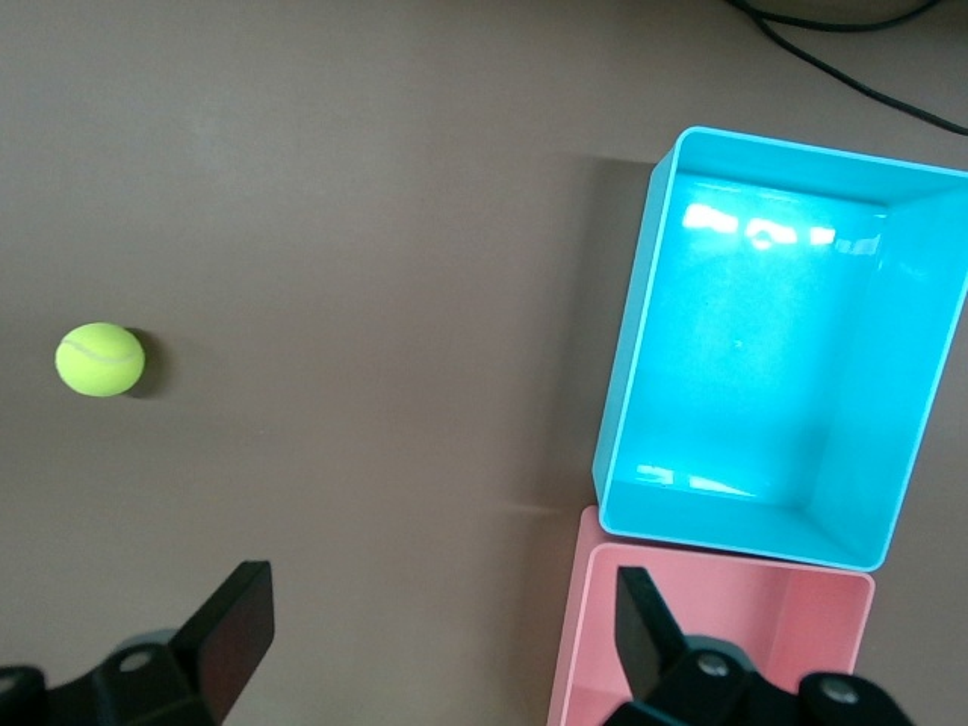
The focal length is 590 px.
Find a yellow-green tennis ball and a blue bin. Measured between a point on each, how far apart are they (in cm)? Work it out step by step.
Yellow-green tennis ball: pixel (99, 359), depth ≈ 50.0 cm
Blue bin: pixel (794, 301), depth ≈ 55.0 cm
Difference in the image plane ≈ 62.8 cm
Depth difference = 55.0 - 50.0 = 5.0 cm
Straight-line distance = √(difference in the image plane² + depth difference²) = √(62.8² + 5.0²) = 63.0 cm
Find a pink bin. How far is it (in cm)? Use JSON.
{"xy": [794, 616], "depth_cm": 58.5}
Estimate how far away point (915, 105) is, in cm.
51.8
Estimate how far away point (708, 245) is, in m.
0.543
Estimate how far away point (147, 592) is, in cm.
60.2
